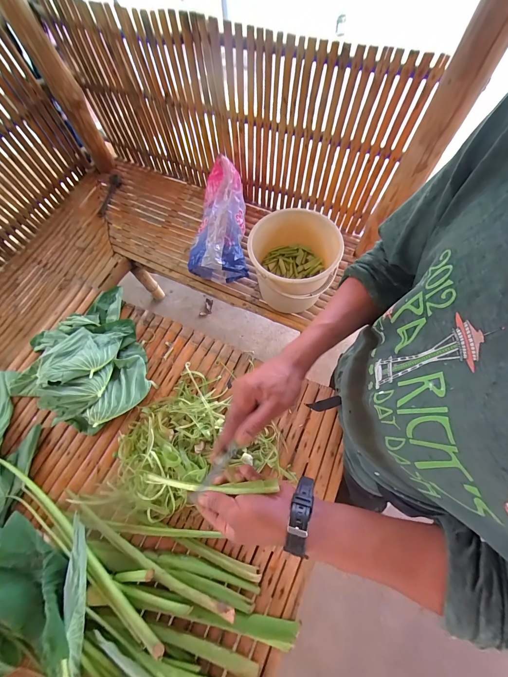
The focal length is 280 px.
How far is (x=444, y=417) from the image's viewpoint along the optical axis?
9.46 inches

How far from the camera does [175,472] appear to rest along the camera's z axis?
58.9 cm

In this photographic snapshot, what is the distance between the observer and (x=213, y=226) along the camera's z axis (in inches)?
43.74

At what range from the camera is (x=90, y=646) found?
504mm

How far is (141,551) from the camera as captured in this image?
21.48 inches

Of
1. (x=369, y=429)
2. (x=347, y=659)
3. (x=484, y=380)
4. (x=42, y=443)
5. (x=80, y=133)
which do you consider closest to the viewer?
(x=484, y=380)

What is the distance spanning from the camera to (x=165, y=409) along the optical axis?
65.6cm

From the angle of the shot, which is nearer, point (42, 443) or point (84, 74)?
point (42, 443)

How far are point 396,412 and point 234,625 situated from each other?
52.6 centimetres

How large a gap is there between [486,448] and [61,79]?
1.80 metres

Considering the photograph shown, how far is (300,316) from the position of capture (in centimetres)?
113.2

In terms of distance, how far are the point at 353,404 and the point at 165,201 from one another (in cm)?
141.0

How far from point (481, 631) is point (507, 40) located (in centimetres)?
96.9

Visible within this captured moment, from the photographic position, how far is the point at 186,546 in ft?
1.86

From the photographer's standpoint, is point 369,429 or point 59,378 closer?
point 369,429

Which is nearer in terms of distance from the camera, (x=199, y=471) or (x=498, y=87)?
(x=199, y=471)

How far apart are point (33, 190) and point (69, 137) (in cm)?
31.7

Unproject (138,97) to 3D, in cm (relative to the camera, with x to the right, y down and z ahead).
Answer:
(-48.6, -101.5, 116.7)

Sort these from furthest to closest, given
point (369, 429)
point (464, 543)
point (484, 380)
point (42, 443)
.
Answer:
point (42, 443)
point (369, 429)
point (464, 543)
point (484, 380)

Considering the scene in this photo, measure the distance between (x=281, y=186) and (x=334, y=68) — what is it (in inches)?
18.61

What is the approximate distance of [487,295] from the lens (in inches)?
8.04

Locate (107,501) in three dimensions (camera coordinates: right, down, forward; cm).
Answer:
(-31.1, 34.6, 58.7)

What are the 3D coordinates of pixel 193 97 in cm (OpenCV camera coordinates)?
(-24.8, -99.2, 114.0)
